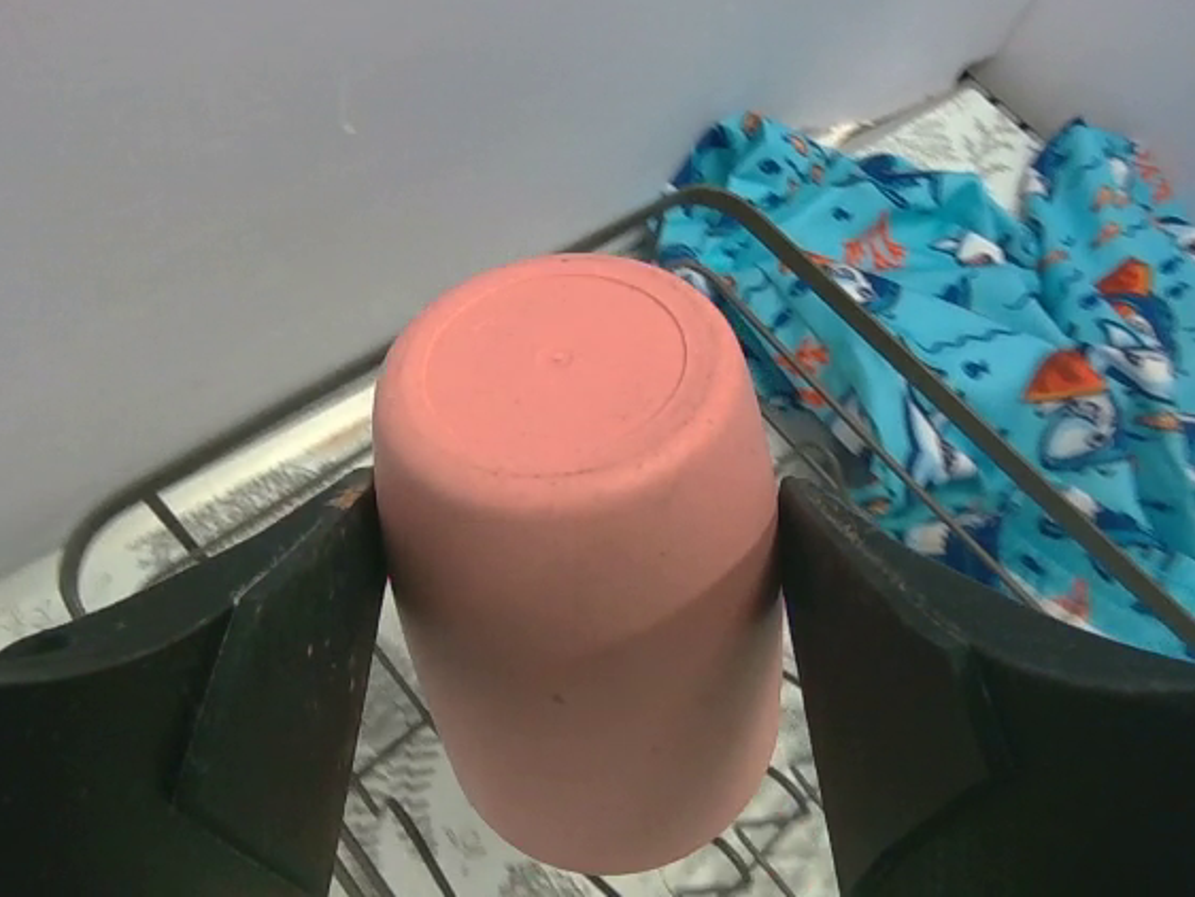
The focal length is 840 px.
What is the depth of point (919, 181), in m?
0.470
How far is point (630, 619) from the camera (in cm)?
11.0
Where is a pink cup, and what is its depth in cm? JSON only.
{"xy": [577, 472], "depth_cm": 10.2}
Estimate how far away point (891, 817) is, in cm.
9.3
